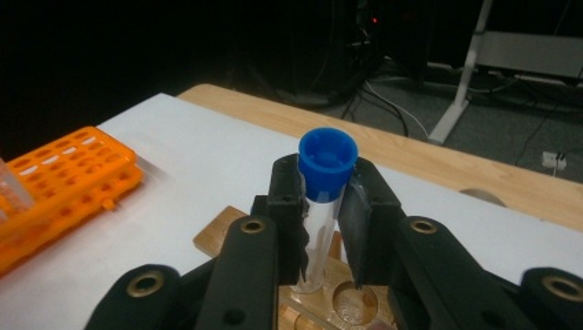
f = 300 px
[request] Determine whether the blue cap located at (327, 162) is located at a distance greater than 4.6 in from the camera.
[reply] nope
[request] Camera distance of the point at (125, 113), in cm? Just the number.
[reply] 52.6
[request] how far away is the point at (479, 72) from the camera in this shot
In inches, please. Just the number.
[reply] 71.1
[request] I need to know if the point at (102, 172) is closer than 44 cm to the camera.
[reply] yep
